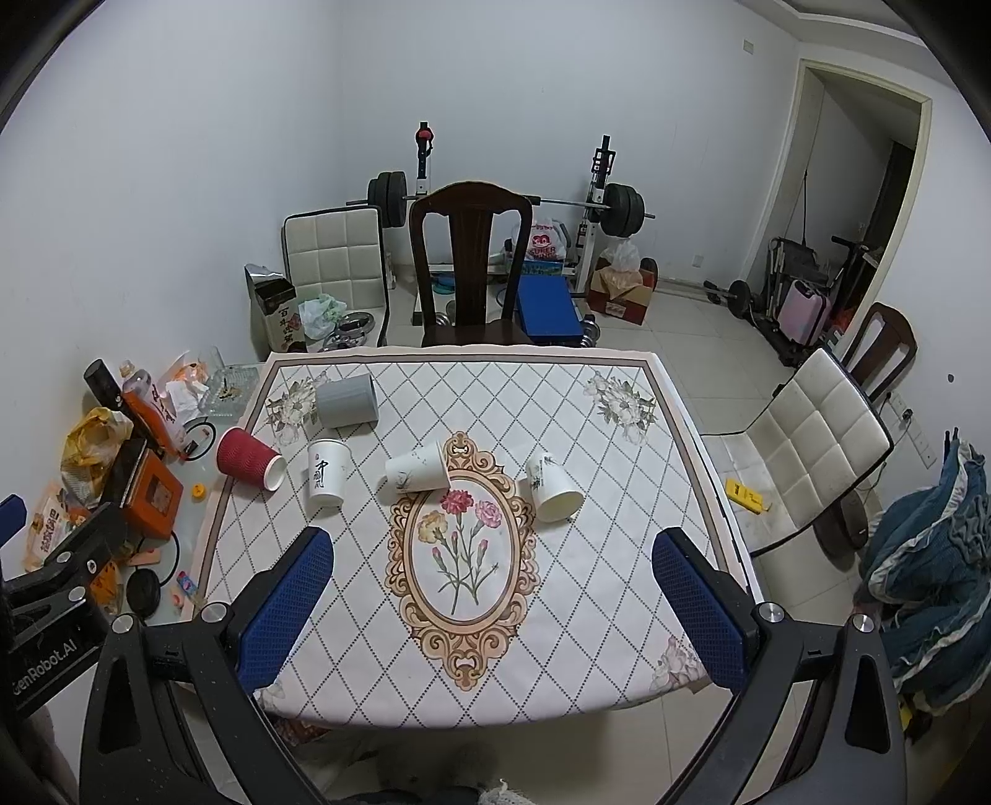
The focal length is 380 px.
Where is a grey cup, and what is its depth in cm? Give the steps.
Location: (347, 403)
Edge pixels: (344, 378), (349, 426)
Apparent size = sqrt((349 - 344)**2 + (426 - 378)**2) = 48 px
Real size ~ 8.3 cm
Distance from the camera = focal length * real size / apparent size = 380 * 8.3 / 48 = 65.7 cm
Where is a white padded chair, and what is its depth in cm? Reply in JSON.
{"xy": [805, 446], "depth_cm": 86.0}
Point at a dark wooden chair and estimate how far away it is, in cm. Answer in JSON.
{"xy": [468, 265], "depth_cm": 128.0}
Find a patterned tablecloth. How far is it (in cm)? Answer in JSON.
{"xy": [557, 619], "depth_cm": 46.5}
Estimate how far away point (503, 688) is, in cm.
39.8
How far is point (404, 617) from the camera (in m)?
0.456
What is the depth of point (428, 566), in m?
0.509
